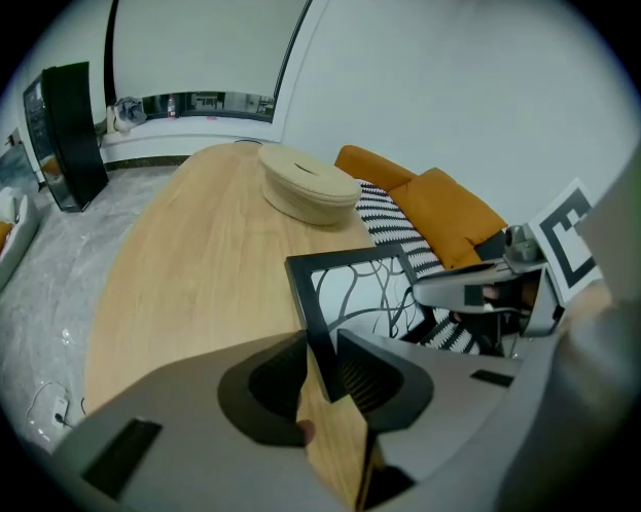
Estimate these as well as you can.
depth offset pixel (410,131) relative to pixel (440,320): 63.3 centimetres.
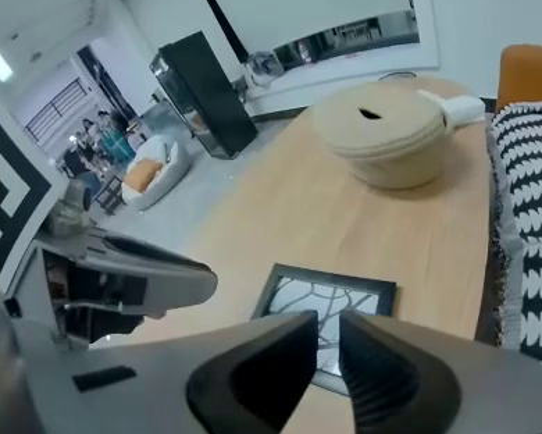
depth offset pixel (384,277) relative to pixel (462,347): 14.5 centimetres.
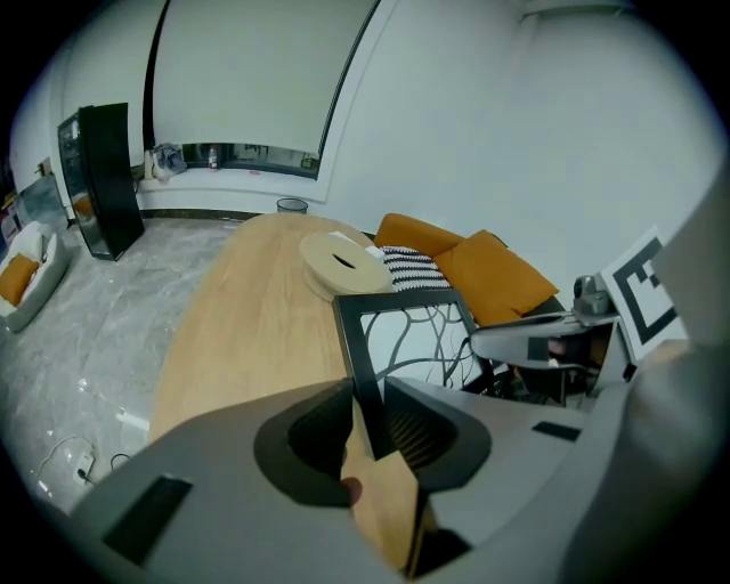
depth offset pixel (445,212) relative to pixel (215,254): 45.0 centimetres.
